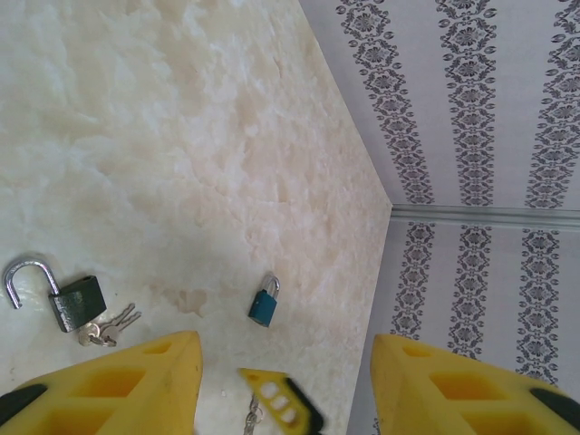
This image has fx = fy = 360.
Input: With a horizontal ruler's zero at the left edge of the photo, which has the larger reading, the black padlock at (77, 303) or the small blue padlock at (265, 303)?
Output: The small blue padlock
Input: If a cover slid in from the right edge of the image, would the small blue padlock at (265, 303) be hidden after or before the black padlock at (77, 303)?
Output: Before
